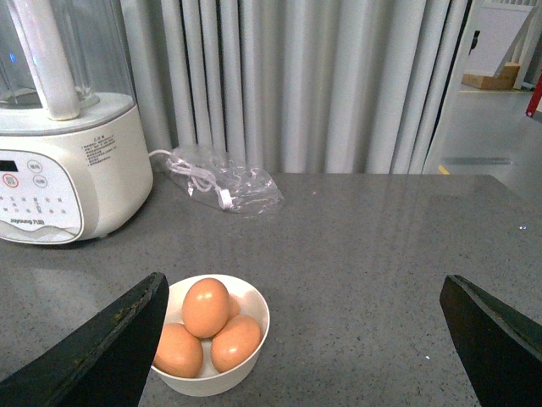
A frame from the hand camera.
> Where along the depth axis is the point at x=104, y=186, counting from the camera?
That's 443 mm.
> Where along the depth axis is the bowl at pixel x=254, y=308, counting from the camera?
That's 341 mm.
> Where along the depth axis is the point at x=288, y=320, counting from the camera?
That's 367 mm.
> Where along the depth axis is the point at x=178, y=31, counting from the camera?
That's 545 mm.
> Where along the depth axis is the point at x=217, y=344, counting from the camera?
That's 297 mm.
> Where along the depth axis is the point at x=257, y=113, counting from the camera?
That's 629 mm.
